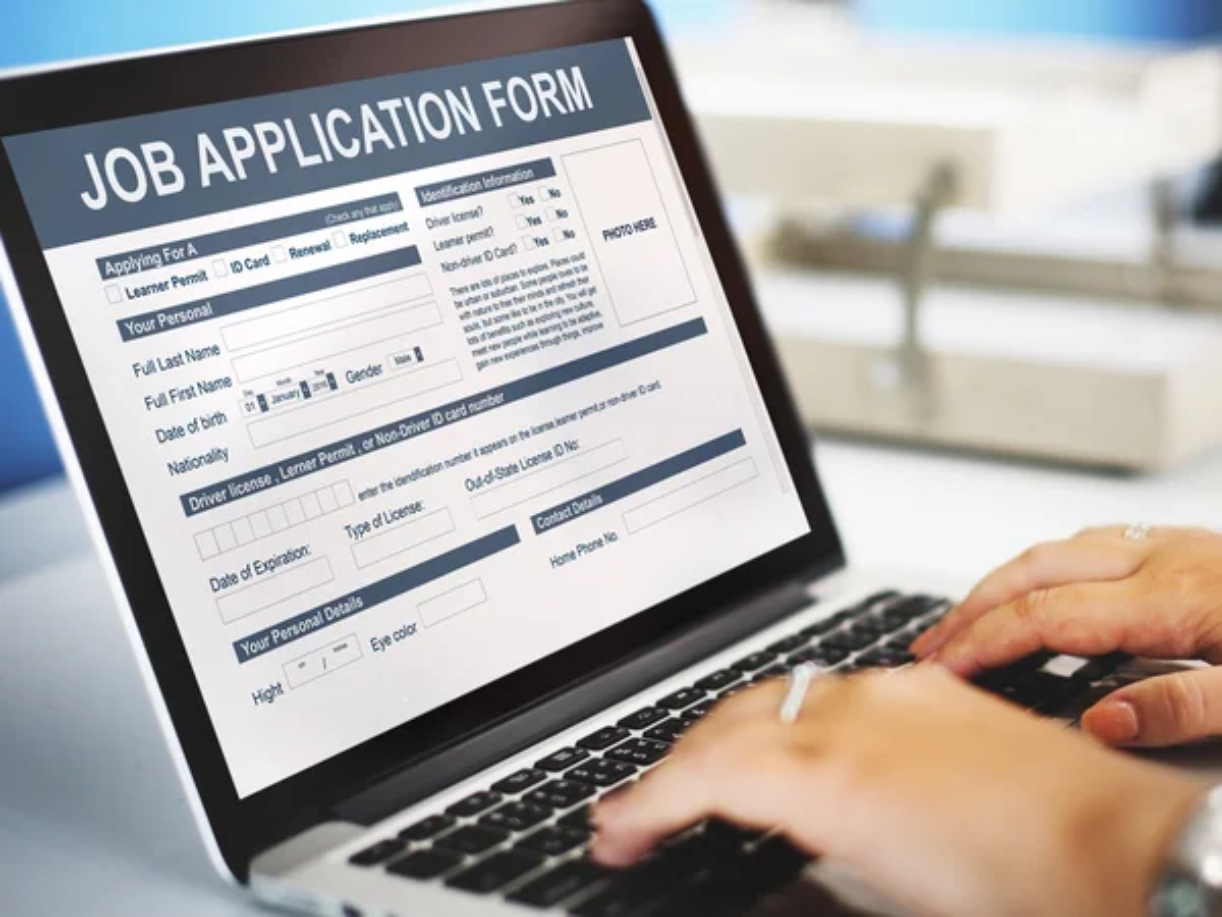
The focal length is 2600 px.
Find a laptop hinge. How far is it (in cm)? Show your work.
Pixel: (567, 710)
Opposite edges: (343, 820), (807, 587)
Size in pixels = √((807 − 343)² + (820 − 587)²) = 519 px
Real size ≈ 14.9 cm
Depth = focal length × real size / size in pixels = 2600 × 14.9 / 519 = 74.6 cm
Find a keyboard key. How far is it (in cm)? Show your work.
Pixel: (561, 883)
Opposite edges: (510, 899), (603, 869)
Size in pixels = √((603 − 510)² + (899 − 869)²) = 98 px
Real size ≈ 2.5 cm
Depth = focal length × real size / size in pixels = 2600 × 2.5 / 98 = 66.3 cm
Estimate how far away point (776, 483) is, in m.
0.847
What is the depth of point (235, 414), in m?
0.710
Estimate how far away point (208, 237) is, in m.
0.720
